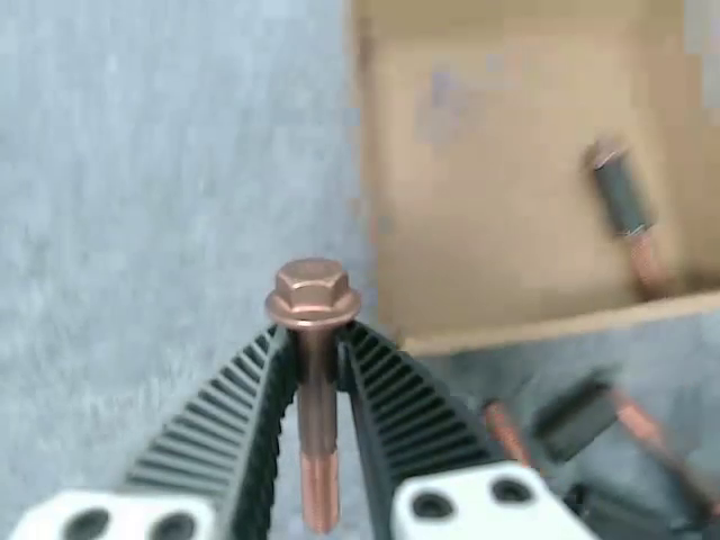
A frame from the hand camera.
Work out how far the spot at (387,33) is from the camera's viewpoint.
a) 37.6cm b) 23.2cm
b
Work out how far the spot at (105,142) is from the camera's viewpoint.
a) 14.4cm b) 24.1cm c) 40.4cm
b
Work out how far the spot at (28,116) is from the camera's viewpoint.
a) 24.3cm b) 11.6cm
a
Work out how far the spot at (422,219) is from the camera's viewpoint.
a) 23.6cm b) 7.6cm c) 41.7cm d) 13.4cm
a
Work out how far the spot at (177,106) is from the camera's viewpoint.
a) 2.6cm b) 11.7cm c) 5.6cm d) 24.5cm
d
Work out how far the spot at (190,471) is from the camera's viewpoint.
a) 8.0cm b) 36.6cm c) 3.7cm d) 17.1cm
a
